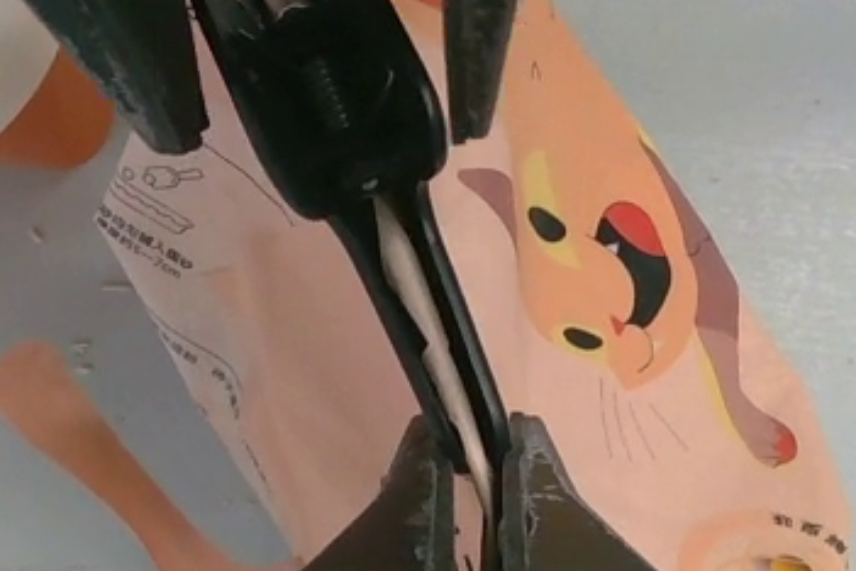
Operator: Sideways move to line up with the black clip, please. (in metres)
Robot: 0.021 m to the left.
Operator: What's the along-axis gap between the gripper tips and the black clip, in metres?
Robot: 0.018 m.
